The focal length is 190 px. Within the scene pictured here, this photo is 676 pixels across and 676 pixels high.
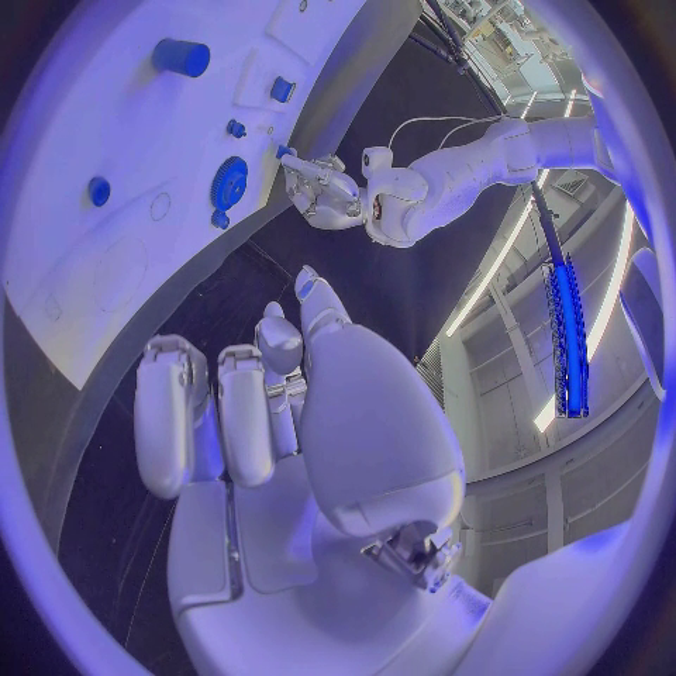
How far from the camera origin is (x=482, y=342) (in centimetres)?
226.4

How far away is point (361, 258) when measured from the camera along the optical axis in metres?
0.907

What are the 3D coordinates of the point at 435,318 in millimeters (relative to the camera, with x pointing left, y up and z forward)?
(-619, 86, 1024)

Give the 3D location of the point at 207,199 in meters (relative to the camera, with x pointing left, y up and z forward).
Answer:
(0.154, 0.138, 0.185)

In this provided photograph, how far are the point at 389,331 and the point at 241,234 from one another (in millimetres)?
944

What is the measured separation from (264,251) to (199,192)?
827 mm

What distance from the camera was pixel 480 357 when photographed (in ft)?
7.349

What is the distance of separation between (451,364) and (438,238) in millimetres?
1603

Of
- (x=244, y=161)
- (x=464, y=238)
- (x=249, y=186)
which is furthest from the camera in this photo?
(x=464, y=238)

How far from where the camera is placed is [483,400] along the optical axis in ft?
6.564

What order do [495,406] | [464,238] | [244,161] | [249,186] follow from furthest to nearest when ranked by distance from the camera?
[495,406]
[464,238]
[249,186]
[244,161]

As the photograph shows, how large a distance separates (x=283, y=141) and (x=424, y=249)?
793 millimetres

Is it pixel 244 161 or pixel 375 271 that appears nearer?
pixel 244 161

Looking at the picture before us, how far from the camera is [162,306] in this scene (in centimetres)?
20.2

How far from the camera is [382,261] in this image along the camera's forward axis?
0.899 m

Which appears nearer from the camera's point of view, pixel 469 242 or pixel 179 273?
pixel 179 273

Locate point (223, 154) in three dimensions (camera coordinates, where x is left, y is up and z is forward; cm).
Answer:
(12.5, 17.0, 16.1)

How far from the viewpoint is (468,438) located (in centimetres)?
158.5

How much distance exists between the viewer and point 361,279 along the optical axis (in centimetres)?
96.1

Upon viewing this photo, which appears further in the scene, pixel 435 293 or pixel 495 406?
pixel 495 406

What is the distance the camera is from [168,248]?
0.163 metres

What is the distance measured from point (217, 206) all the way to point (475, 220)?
3.410 ft

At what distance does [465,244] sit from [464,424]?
157.2 cm
